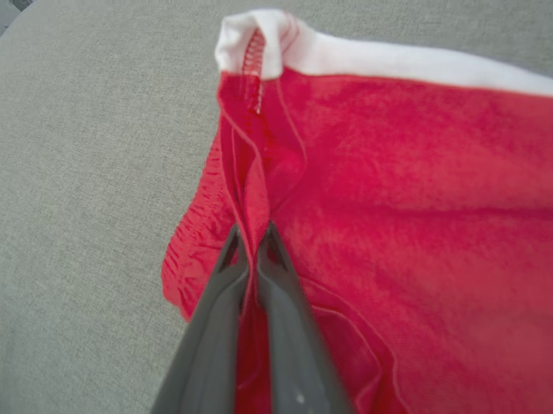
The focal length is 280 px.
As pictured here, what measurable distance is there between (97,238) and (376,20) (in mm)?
232

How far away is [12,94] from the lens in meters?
0.273

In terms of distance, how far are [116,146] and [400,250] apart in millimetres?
199

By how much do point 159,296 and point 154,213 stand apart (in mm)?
52

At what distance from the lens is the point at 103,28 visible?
0.847 ft

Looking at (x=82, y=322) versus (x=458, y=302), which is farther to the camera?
(x=82, y=322)

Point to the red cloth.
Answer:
(250, 195)

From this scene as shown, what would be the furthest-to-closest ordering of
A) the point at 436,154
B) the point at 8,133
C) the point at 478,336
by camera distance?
the point at 8,133 > the point at 436,154 > the point at 478,336

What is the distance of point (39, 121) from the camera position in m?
0.240

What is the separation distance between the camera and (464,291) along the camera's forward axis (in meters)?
0.127

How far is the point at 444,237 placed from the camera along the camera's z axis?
134 mm

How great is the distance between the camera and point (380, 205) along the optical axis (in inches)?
5.45

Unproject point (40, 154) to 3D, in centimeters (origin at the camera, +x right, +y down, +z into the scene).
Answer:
(-20.9, -4.6, 22.5)

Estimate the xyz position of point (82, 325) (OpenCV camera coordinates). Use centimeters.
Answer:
(-12.7, 7.9, 17.1)

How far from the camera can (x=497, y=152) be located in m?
0.131

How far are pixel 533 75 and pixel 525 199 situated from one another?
6.8 cm

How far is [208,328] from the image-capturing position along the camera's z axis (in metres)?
0.062

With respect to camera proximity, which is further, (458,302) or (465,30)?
(465,30)
